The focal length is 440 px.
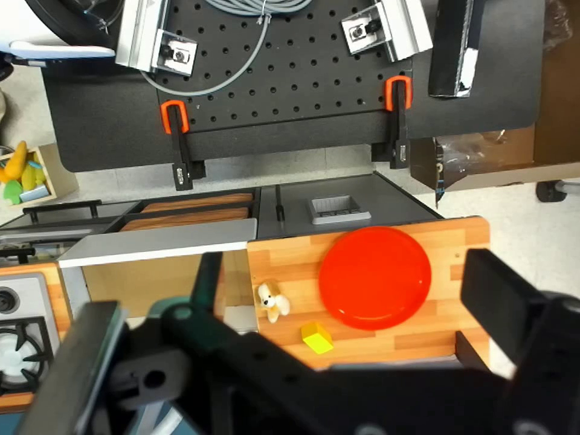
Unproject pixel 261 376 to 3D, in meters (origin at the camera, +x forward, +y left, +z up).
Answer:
(0.084, 0.006, -0.030)

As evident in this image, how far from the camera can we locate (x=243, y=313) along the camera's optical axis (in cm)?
83.3

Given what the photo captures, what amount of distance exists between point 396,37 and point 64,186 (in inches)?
38.82

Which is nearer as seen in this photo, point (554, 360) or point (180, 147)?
point (554, 360)

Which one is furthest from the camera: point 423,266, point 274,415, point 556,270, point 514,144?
point 556,270

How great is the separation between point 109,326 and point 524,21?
2.116ft

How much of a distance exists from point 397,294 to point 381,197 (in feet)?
0.94

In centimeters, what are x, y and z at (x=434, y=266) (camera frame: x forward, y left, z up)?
(73.5, -23.4, -8.0)

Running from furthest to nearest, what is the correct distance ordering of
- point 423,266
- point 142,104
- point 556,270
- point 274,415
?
point 556,270, point 423,266, point 142,104, point 274,415

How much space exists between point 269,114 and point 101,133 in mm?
229

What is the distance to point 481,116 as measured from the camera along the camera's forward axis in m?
0.60

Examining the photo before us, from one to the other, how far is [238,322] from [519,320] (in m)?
0.71

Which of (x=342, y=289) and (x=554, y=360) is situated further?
(x=342, y=289)

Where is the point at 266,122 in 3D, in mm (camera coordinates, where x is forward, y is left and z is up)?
(580, 32, 125)

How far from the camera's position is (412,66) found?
57.6cm

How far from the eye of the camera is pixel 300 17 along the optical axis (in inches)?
21.64

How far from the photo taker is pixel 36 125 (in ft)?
3.98

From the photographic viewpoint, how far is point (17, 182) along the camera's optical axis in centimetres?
111.9

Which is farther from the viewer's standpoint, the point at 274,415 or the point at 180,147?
the point at 180,147

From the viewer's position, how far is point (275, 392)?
81 millimetres

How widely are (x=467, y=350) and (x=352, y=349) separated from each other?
184mm

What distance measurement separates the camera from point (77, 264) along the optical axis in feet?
2.46

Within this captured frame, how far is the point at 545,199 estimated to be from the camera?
4.375 ft
